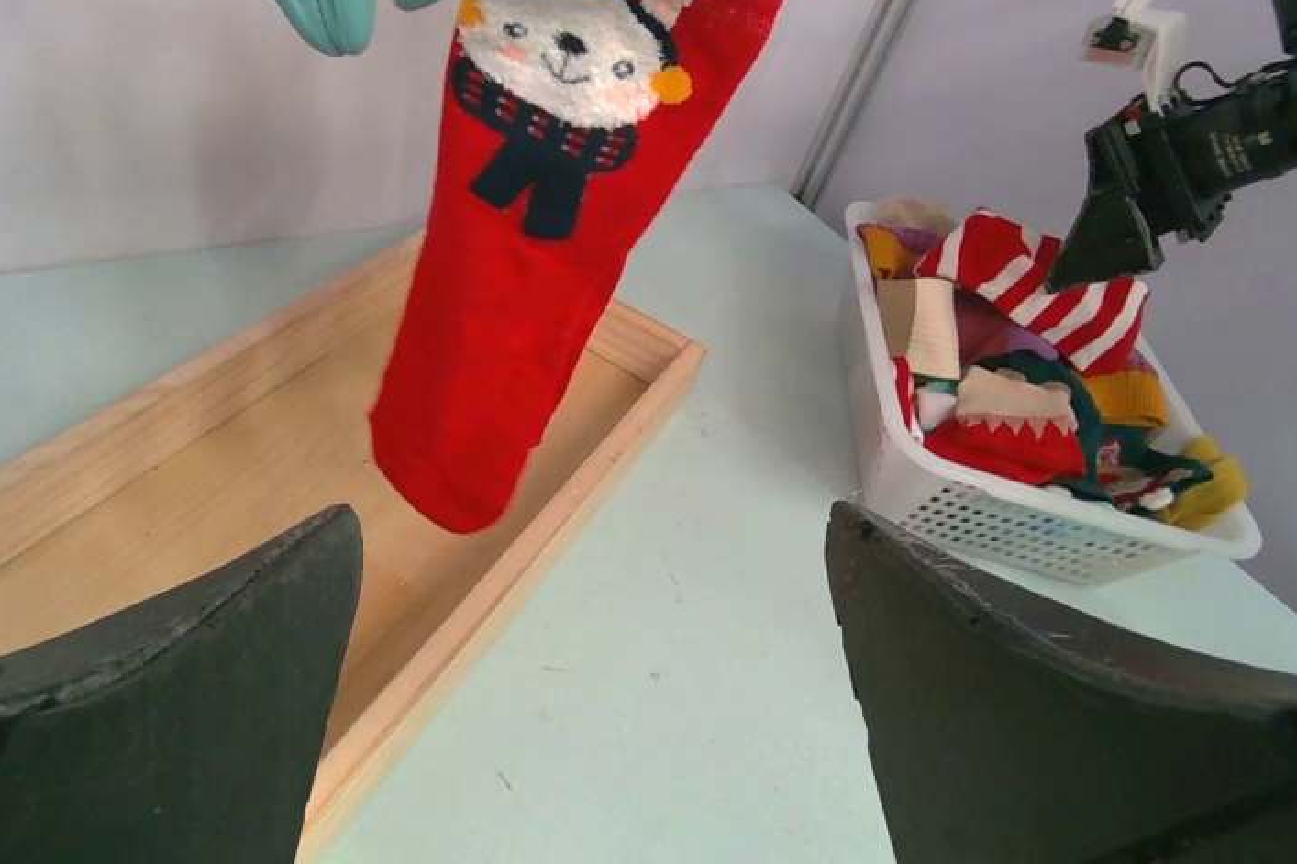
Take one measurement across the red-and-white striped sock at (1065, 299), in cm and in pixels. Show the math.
Actual size ~ 15.5 cm
Endpoints: (953, 233), (1136, 341)
Size in pixels = sqrt((1136 - 953)**2 + (341 - 233)**2) = 212 px
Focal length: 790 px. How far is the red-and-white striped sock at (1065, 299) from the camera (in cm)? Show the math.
Depth = focal length * actual size / size in pixels = 790 * 15.5 / 212 = 57.8 cm
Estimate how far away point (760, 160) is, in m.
0.909
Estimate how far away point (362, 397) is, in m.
0.535
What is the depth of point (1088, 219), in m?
0.526
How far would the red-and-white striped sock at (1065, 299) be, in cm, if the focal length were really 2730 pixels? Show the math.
Depth = focal length * actual size / size in pixels = 2730 * 15.5 / 212 = 199.6 cm
